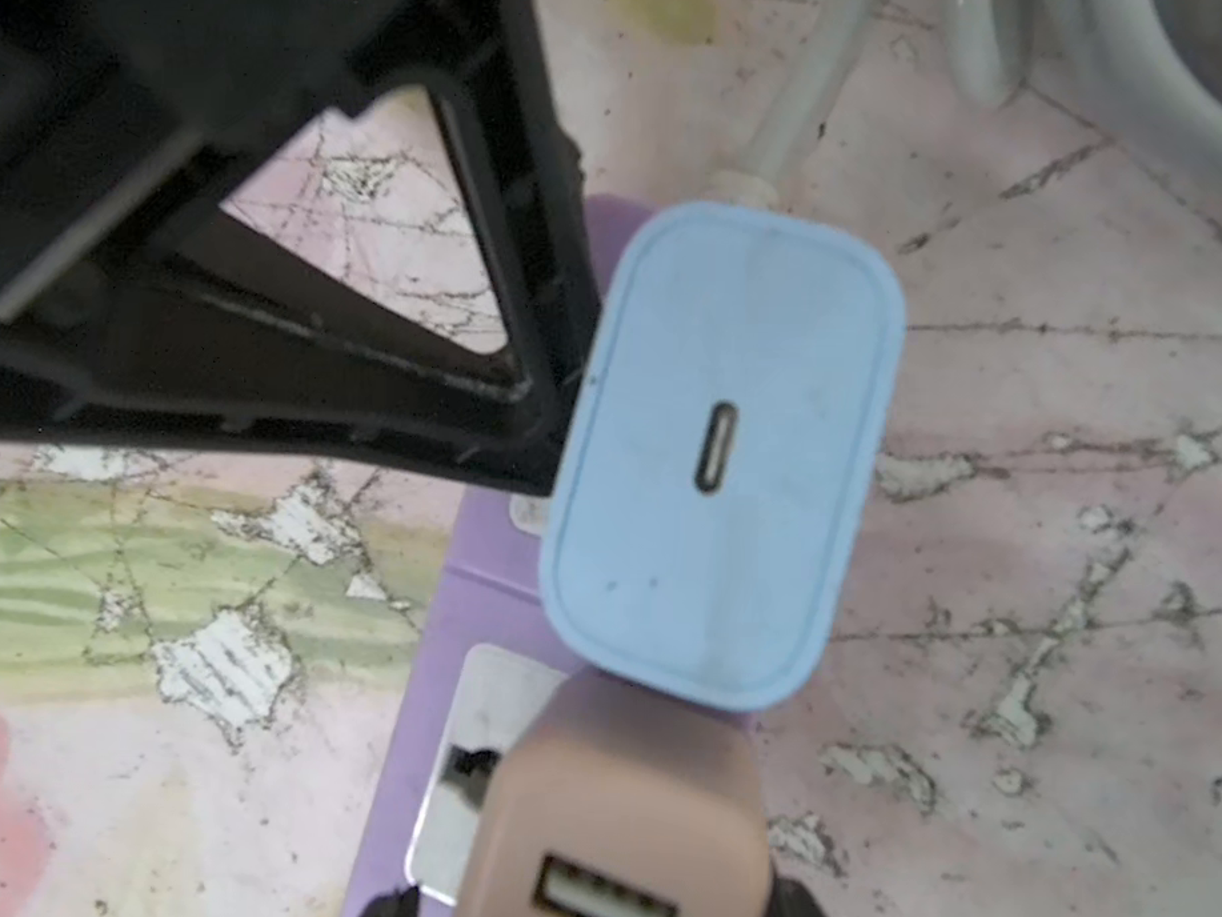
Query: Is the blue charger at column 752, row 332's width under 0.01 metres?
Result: No.
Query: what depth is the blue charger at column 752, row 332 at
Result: 8.2 centimetres.
